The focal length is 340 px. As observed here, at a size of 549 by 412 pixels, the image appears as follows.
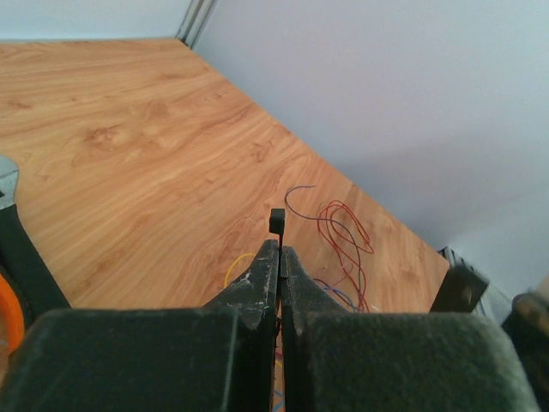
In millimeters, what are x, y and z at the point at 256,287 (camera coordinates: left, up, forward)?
(6, -22, 94)

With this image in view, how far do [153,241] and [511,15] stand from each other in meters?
0.65

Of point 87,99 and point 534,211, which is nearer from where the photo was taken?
point 87,99

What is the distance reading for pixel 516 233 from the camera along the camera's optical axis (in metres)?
0.69

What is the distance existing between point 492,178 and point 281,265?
2.269 feet

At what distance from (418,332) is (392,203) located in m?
0.75

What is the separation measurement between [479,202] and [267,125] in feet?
1.52

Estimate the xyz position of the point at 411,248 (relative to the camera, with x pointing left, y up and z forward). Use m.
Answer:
(-0.245, -0.073, 0.623)

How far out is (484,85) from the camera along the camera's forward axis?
0.59 meters

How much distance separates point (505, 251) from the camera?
2.349 ft

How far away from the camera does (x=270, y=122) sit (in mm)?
637

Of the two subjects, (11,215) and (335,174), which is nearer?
(11,215)

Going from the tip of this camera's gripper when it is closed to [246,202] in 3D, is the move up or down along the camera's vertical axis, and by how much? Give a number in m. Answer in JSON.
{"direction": "up", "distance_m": 0.026}

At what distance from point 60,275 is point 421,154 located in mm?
646

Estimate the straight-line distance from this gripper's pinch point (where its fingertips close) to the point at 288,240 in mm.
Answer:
271

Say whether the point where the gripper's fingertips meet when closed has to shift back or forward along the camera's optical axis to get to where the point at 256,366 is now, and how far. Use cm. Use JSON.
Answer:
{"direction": "back", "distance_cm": 9.7}

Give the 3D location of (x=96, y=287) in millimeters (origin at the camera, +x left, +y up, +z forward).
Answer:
(135, -58, 244)

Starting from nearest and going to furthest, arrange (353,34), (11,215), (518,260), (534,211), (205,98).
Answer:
1. (11,215)
2. (205,98)
3. (353,34)
4. (534,211)
5. (518,260)

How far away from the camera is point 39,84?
1.142 feet

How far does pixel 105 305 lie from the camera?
239mm

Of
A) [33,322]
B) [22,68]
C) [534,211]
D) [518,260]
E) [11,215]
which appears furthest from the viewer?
[518,260]

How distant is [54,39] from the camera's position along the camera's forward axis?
443 millimetres

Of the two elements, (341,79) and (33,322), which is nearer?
(33,322)

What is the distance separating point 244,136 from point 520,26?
0.49m

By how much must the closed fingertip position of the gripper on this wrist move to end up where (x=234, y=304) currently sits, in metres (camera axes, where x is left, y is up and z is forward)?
(0.010, -0.005, -0.068)

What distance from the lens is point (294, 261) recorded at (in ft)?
0.40

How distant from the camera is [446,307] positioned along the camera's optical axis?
20.3cm
